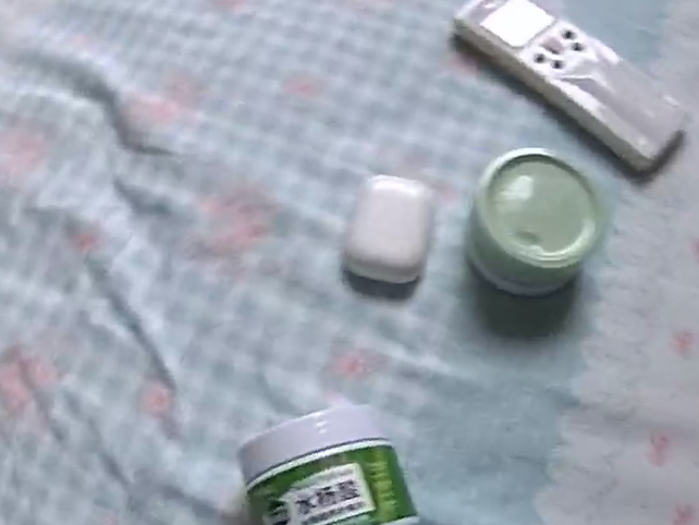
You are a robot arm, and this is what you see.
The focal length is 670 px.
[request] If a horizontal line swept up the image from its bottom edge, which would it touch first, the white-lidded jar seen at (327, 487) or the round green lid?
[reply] the white-lidded jar
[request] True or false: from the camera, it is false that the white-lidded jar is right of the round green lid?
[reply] true
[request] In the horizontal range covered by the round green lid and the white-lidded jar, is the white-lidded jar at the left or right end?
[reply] left
